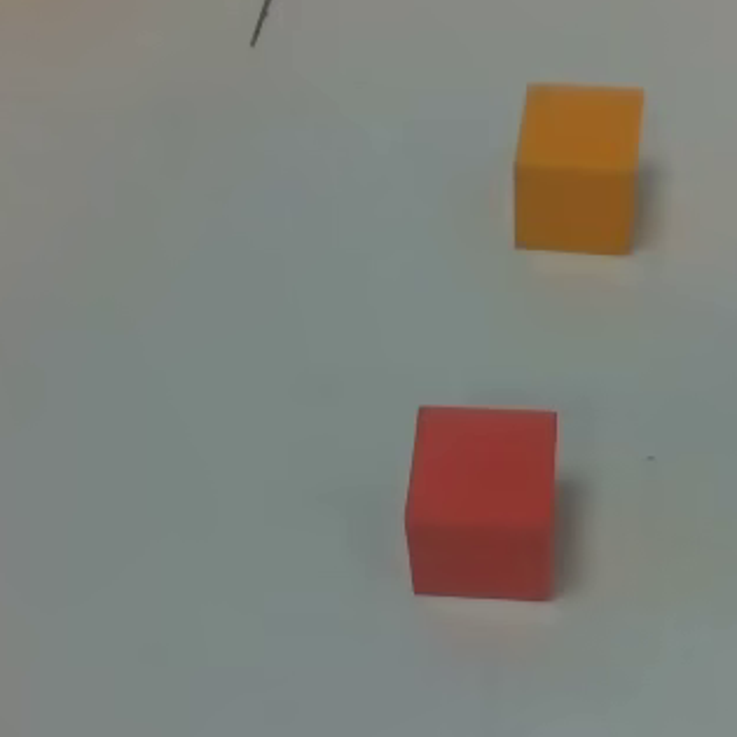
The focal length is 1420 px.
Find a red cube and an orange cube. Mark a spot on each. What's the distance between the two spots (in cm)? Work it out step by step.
Red cube: pixel (483, 501), depth ≈ 38.7 cm
Orange cube: pixel (579, 167), depth ≈ 46.7 cm
Difference across the image ≈ 11.4 cm
Depth difference = 46.7 - 38.7 = 8.0 cm
Straight-line distance = √(difference across the image² + depth difference²) = √(11.4² + 8.0²) = 13.9 cm
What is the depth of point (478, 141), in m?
0.54
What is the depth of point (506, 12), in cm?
59.1
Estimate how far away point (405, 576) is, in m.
0.42
